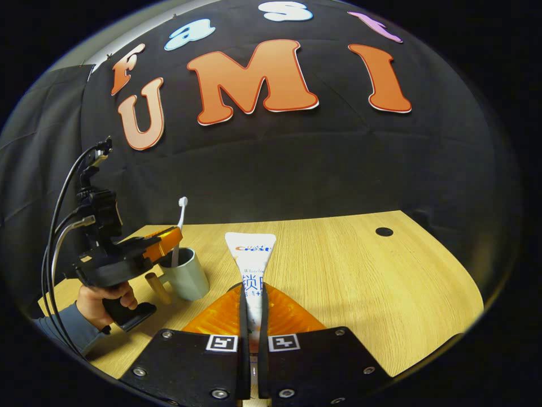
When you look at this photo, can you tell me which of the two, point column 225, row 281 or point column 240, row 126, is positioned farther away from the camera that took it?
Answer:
point column 240, row 126
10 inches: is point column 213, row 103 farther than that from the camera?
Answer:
Yes.
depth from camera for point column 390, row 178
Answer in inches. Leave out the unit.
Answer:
18.2
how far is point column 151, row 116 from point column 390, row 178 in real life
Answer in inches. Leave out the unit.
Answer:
33.0
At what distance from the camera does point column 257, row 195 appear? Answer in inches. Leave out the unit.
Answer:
22.3
